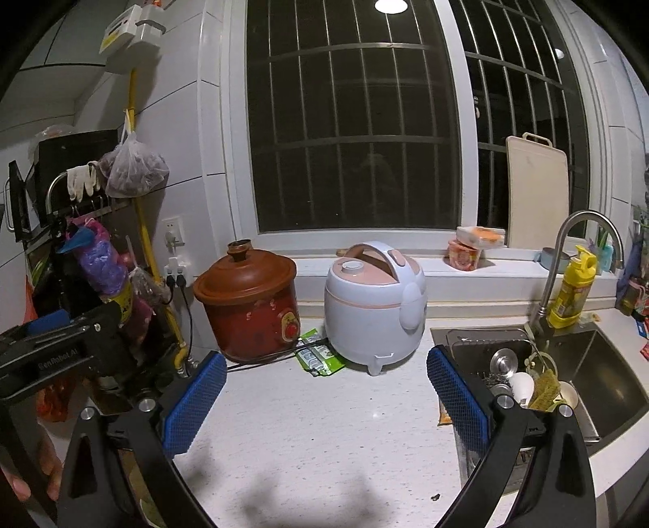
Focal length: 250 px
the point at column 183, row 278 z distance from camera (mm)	694
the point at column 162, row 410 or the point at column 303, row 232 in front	point at column 162, row 410
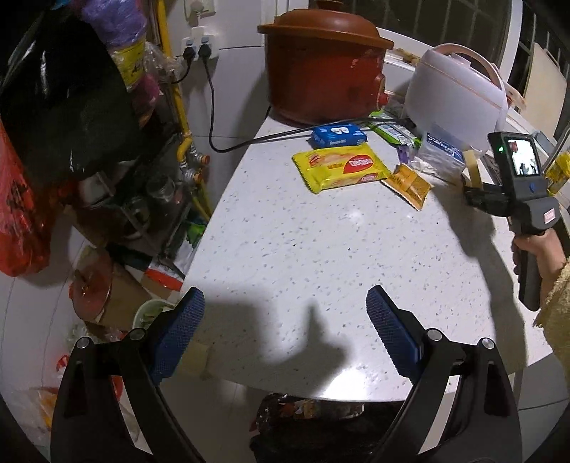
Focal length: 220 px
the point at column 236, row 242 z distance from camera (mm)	230
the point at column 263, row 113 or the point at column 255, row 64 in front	point at column 255, row 64
